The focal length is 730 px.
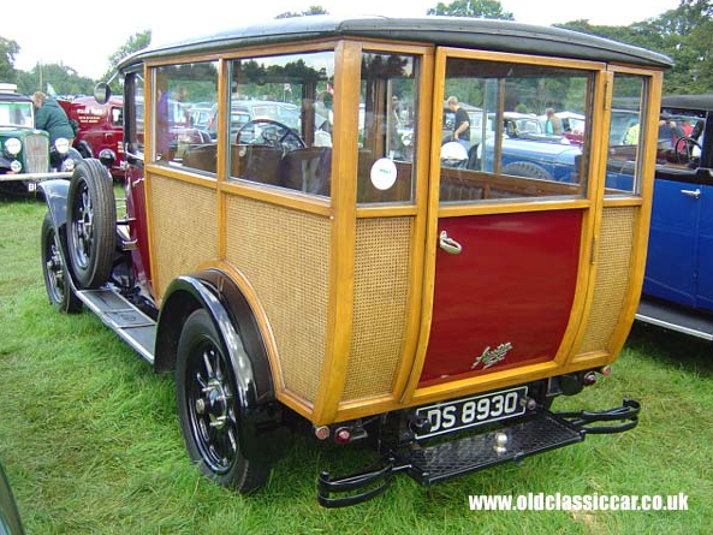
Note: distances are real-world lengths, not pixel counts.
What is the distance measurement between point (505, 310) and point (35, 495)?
227 centimetres

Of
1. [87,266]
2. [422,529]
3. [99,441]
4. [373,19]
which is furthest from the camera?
[87,266]

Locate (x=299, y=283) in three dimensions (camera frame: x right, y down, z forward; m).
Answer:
(-0.22, 0.06, 2.81)

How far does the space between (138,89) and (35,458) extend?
2415mm

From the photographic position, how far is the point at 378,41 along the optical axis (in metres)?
2.50

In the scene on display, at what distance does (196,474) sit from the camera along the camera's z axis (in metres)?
3.43

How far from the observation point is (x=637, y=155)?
3354mm

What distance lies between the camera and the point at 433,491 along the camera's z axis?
136 inches

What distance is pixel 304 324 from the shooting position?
2.80 metres

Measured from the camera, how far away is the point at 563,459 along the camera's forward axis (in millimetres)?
3719

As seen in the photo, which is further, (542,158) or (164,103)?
(164,103)

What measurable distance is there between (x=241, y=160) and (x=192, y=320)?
767 millimetres

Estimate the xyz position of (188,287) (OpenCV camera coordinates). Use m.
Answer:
(-0.77, 0.09, 3.34)

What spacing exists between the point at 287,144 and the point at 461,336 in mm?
1106

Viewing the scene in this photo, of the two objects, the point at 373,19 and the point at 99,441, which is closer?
the point at 373,19

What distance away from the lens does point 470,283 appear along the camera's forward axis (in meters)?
2.91

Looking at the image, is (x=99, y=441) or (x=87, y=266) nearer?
(x=99, y=441)

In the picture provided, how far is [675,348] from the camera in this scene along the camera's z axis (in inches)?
219

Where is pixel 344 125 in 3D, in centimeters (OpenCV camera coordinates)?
(-4, -49, 252)

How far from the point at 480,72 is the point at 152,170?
7.08 ft

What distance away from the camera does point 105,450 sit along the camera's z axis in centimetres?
375

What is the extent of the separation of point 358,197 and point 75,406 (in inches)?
98.4

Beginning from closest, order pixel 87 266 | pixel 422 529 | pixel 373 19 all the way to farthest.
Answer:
pixel 373 19 → pixel 422 529 → pixel 87 266
